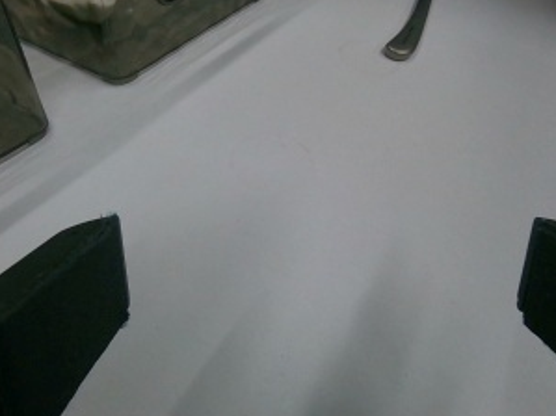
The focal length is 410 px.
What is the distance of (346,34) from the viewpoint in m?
0.279

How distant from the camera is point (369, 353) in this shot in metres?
0.139

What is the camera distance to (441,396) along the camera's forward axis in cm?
13.2

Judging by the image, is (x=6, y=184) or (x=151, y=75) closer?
(x=6, y=184)

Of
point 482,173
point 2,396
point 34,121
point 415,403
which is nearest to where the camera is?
point 2,396

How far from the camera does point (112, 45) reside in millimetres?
198

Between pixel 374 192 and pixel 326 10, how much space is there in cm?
18.2

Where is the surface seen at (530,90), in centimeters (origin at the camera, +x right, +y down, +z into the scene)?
(16.8, -7.8, 26.2)

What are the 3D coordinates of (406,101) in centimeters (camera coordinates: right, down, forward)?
(7.6, -6.3, 23.7)

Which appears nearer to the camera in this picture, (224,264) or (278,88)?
(224,264)

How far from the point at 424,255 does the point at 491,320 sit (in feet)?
0.113

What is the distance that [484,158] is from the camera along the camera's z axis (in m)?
0.212

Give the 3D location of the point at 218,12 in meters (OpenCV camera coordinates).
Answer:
(-0.038, -0.125, 0.256)

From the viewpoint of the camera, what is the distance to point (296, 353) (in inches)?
5.37

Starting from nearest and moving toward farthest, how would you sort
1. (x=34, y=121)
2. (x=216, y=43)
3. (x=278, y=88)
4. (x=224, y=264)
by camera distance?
(x=224, y=264) → (x=34, y=121) → (x=278, y=88) → (x=216, y=43)

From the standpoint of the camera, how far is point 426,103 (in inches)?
9.39

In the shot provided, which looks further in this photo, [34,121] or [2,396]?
[34,121]

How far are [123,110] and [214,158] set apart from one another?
0.056 metres

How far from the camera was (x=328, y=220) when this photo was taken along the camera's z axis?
17.4cm

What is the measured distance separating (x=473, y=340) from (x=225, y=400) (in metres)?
0.091

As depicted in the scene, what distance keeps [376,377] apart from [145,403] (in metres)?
0.073

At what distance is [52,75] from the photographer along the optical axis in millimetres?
214

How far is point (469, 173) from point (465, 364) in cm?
10.1
